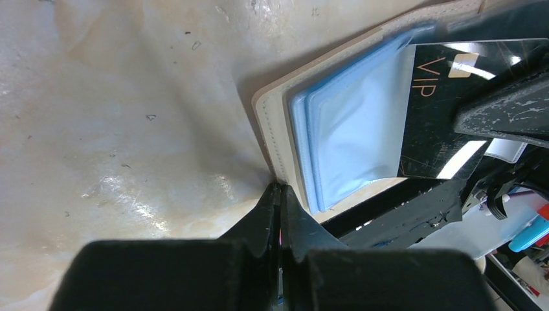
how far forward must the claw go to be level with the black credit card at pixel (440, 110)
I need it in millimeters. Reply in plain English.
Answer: Looking down the gripper's axis, the fingertips are behind the black credit card at pixel (440, 110) by 21 millimeters.
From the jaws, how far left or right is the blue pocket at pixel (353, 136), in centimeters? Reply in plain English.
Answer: Measured sideways from the fingers, the position of the blue pocket at pixel (353, 136) is 4 centimeters to the right.
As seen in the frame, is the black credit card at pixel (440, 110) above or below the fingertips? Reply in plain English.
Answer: In the frame, the black credit card at pixel (440, 110) is above the fingertips.
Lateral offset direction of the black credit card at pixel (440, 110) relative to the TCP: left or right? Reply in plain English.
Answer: With respect to the fingers, the black credit card at pixel (440, 110) is located on the right.
